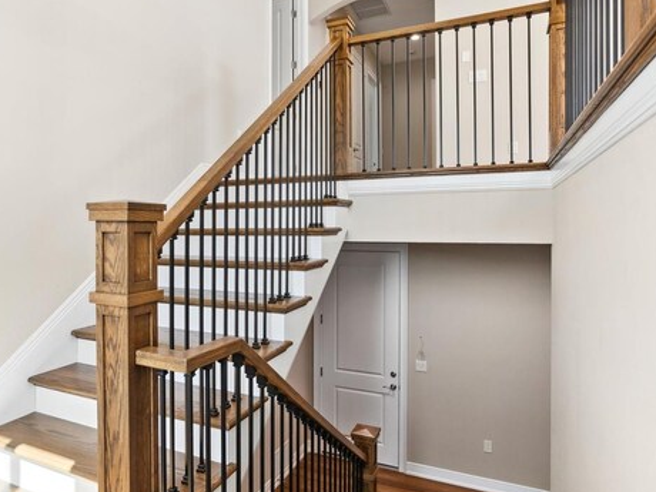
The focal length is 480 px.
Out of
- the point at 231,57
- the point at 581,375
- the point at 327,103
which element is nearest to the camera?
the point at 581,375

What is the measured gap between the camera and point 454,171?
293cm

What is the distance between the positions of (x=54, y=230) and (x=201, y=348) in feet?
4.73

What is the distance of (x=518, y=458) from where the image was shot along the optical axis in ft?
14.7

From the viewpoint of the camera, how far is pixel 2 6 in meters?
1.94

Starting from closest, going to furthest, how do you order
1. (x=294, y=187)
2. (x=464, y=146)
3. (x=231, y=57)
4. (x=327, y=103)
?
(x=294, y=187) → (x=327, y=103) → (x=231, y=57) → (x=464, y=146)

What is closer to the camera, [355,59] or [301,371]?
[301,371]

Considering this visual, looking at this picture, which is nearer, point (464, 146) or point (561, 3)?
point (561, 3)

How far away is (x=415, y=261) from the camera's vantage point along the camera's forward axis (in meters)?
4.73

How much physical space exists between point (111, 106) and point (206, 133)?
956 millimetres

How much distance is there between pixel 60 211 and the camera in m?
2.24

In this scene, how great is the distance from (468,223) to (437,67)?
5.50 ft

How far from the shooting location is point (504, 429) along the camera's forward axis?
14.8ft

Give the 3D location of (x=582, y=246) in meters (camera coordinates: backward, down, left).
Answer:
(-1.87, 0.00, -0.93)

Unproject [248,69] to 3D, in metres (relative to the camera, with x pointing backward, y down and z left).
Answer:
(-4.04, -1.52, 0.69)

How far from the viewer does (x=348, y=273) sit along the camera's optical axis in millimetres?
5060

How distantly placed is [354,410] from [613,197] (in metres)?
4.15

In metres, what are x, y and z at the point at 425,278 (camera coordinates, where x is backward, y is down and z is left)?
(-4.71, 0.31, -0.92)

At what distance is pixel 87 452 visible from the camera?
173 centimetres

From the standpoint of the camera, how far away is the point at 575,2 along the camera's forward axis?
2.11 metres

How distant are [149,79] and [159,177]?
0.61m

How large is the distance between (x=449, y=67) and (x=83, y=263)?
3616mm

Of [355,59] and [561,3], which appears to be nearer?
[561,3]
